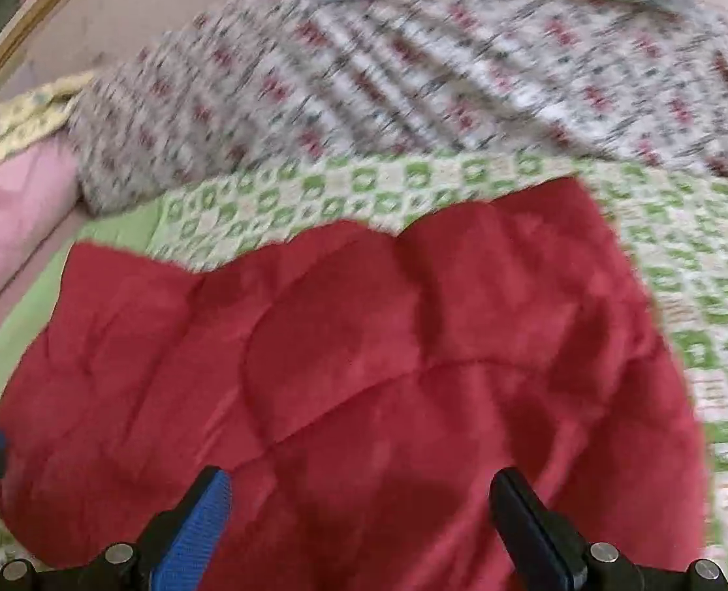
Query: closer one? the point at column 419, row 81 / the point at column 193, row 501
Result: The point at column 193, row 501
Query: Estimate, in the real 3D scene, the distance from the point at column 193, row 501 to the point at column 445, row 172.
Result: 55.3 cm
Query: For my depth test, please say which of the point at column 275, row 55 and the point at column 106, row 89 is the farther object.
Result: The point at column 106, row 89
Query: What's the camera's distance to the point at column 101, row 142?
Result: 67.8 cm
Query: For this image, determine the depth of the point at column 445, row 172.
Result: 56.0 cm
